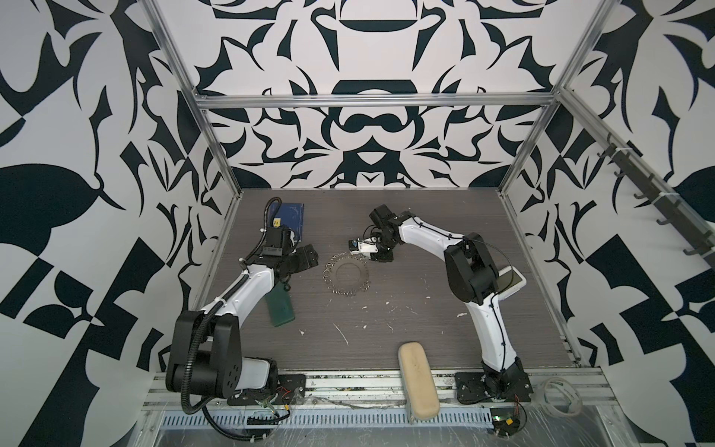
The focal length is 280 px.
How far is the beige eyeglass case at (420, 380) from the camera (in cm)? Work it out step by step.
Real span: about 8.5 cm
Edges: (404, 383), (435, 377)
Span in pixels = sqrt((435 - 404)^2 + (383 - 377)^2) = 32 px
Depth = focal length * real span / span in pixels = 280 * 8.5 / 32 = 74.4 cm
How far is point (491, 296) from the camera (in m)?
0.613
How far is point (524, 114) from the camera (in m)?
1.010
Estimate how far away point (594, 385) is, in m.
0.777
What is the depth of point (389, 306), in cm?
90.5
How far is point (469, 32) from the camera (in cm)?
81.0
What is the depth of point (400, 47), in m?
0.836
